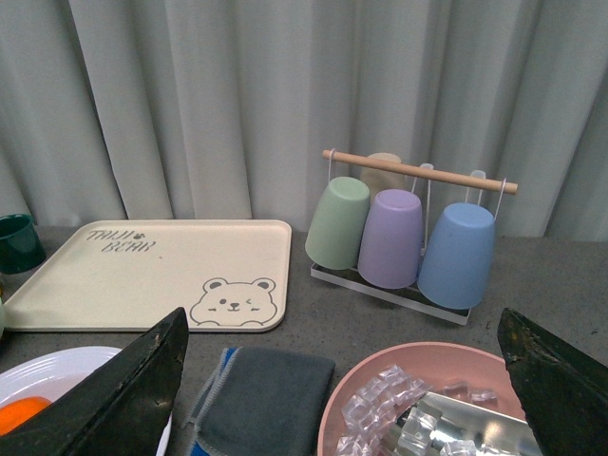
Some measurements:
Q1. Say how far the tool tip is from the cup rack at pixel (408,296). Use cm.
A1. 43.8

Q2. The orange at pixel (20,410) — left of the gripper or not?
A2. Yep

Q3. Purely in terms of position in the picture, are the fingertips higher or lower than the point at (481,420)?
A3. Higher

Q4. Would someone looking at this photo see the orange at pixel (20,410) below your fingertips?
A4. Yep

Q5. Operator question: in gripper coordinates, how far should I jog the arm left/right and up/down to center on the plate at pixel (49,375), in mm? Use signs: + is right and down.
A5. (-287, 271)

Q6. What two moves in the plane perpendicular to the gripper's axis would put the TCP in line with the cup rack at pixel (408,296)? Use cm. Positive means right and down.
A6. (13.2, 26.2)

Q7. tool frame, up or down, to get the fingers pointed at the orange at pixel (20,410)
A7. down

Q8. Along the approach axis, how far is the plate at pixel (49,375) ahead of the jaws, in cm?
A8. 19.9

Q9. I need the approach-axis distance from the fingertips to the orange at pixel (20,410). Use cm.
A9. 14.4

